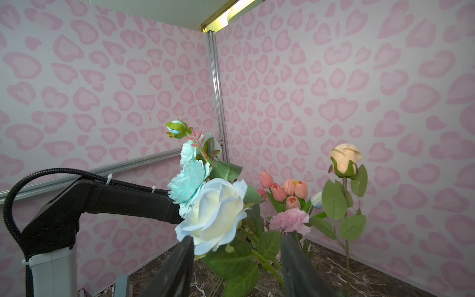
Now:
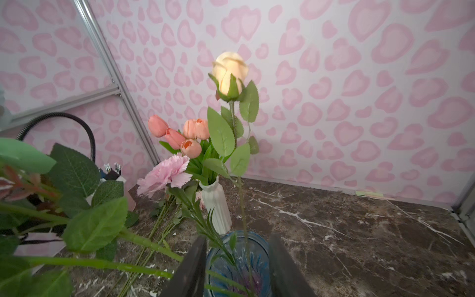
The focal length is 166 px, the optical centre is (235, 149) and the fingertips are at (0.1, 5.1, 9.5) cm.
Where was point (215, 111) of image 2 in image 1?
[333, 183]
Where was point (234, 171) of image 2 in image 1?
[344, 235]
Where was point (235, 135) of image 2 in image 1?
[348, 205]
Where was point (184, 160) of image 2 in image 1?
[305, 214]
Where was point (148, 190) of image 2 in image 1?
[280, 230]
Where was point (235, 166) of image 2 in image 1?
[345, 231]
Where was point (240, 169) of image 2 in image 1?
[350, 235]
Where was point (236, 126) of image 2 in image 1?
[347, 197]
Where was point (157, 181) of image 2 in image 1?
[288, 225]
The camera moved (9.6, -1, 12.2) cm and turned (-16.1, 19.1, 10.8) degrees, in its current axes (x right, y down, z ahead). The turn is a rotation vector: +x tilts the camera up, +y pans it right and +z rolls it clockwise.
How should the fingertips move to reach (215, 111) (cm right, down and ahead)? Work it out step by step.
Match in image 1: (333, 183)
Lens distortion: small
Without the rotation = (333, 183) rotated by (16.1, -19.1, -10.8) degrees = (268, 123)
Parallax in x = 268 - 215 = 53 px
Pixels from centre = 268 - 235 = 33 px
Depth = (focal length * move right - pixels from centre * move ahead) / parallax = (166 * 9.6 - 33 * 12.2) / 53 = (1593.6 - 402.6) / 53 = 1191 / 53 = 22.5 cm
Right of the camera: about -2.7 cm
Down from the camera: about -4.7 cm
Offset = (right, down, depth) - fingertips = (-2.7, -4.7, 22.5) - (0.1, 5.1, 9.5) = (-2.8, -9.8, 13.0) cm
Between the fingers? no
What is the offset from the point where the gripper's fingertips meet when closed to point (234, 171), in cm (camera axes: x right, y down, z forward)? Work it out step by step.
Match in image 1: (344, 235)
Lens distortion: small
Without the rotation = (344, 235) rotated by (16.1, -19.1, -10.8) degrees = (279, 162)
Parallax in x = 279 - 234 = 45 px
Pixels from centre = 279 - 235 = 44 px
Depth = (focal length * move right - pixels from centre * move ahead) / parallax = (166 * 9.6 - 44 * 12.2) / 45 = (1593.6 - 536.8) / 45 = 1056.8 / 45 = 23.5 cm
Right of the camera: about -0.1 cm
Down from the camera: about 2.9 cm
Offset = (right, down, depth) - fingertips = (-0.1, 2.9, 23.5) - (0.1, 5.1, 9.5) = (-0.2, -2.2, 14.0) cm
Between the fingers? no
